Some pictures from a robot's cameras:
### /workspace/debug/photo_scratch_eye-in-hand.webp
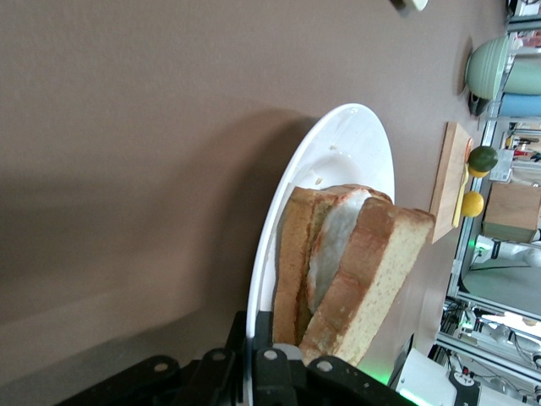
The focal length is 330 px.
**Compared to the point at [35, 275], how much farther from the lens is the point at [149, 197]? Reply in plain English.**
Just about 2.7 centimetres.

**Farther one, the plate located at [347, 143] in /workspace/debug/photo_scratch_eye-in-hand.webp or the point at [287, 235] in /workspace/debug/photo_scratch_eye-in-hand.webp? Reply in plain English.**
Probably the plate located at [347, 143] in /workspace/debug/photo_scratch_eye-in-hand.webp.

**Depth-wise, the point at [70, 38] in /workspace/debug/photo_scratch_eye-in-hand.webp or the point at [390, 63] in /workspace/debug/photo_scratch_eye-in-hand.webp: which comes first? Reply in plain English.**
I'd say the point at [70, 38] in /workspace/debug/photo_scratch_eye-in-hand.webp.

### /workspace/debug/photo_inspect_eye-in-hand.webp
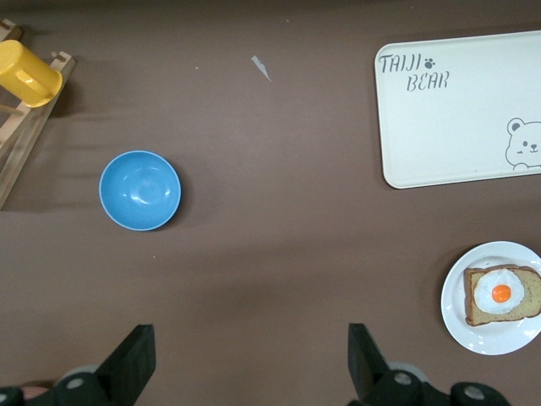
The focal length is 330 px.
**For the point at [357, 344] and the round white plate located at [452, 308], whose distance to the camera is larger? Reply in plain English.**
That's the round white plate located at [452, 308].

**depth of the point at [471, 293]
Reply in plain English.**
The depth is 60.6 centimetres.

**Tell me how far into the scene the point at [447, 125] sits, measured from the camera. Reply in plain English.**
Maybe 61.2 centimetres.

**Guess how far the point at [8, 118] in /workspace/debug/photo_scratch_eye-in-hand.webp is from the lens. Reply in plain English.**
8.7 centimetres.

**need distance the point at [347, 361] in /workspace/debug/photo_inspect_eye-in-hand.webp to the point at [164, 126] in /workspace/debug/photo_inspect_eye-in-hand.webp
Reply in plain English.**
approx 56.3 centimetres

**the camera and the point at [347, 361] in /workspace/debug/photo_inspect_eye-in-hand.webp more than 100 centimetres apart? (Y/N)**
N

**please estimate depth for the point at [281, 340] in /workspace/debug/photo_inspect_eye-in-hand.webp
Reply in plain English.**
62.7 centimetres or so.

